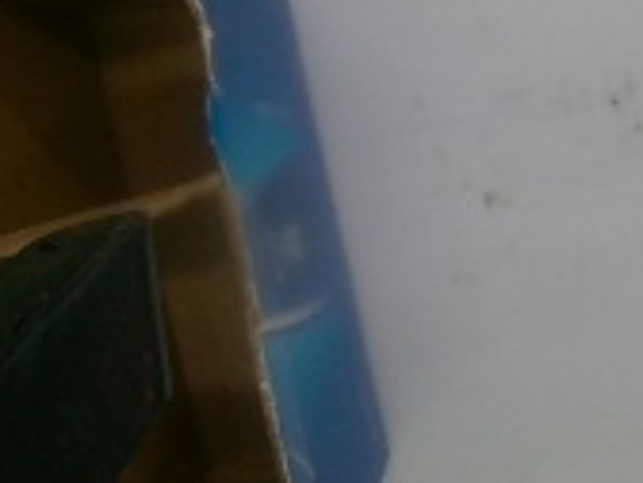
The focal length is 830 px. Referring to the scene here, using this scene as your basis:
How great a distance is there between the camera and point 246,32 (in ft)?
1.00

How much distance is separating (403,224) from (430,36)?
0.09 m

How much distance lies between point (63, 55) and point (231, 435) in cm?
20.2

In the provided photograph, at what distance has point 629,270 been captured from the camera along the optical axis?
392mm

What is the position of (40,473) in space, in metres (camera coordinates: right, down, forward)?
(-0.024, 0.020, 0.078)

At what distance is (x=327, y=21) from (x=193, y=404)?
204mm

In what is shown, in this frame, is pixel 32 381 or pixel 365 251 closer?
pixel 32 381

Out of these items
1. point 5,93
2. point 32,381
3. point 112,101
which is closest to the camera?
point 32,381

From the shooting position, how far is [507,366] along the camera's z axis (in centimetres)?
41.0

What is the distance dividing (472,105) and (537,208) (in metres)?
0.06

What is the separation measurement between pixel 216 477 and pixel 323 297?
0.14 metres

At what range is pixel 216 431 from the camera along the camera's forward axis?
0.44 meters

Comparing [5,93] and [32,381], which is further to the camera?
[5,93]

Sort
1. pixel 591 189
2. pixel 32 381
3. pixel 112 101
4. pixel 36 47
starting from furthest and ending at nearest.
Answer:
pixel 112 101 → pixel 591 189 → pixel 36 47 → pixel 32 381

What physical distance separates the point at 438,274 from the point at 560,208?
68mm

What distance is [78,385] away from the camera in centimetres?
8.3

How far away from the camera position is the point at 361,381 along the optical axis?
1.304ft

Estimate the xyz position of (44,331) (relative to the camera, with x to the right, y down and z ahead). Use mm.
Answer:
(-24, 8, 77)

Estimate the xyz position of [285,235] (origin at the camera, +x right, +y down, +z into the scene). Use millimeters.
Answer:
(-12, -2, 305)

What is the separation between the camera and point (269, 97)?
0.32 m

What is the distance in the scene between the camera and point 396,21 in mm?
394

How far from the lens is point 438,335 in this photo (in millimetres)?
414

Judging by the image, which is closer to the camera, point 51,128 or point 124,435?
point 124,435
